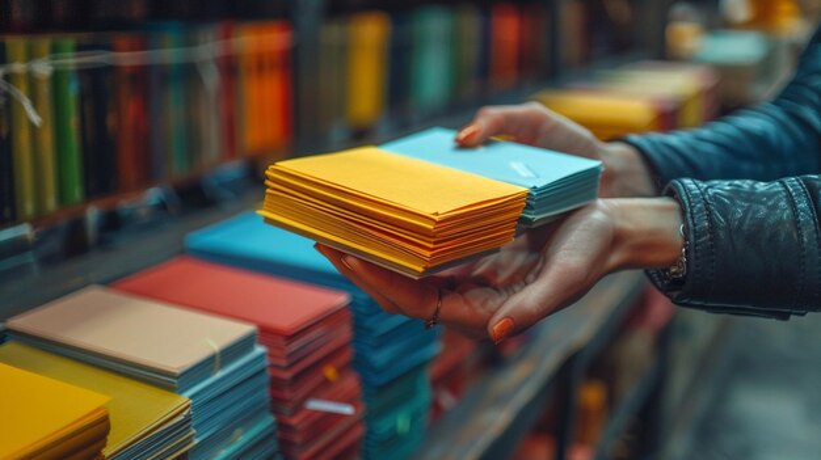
Input: What is the depth value of the orange book near (265, 87)?
(A) 2.73 m (B) 3.92 m (C) 1.90 m (D) 5.63 m
Output: C
Input: Which has the larger distance to the camera, the spot at (318, 303) or the spot at (179, 108)?
(A) the spot at (318, 303) (B) the spot at (179, 108)
Output: B
Input: Work out how far the green book near (21, 135) is from the camera's viewpoint.
(A) 0.36 m (B) 1.48 m (C) 0.18 m (D) 0.73 m
Output: B
Input: From this vantage point, how far off is the spot at (412, 351)?
(A) 13.36 m (B) 3.22 m (C) 6.56 m (D) 1.58 m
Output: D
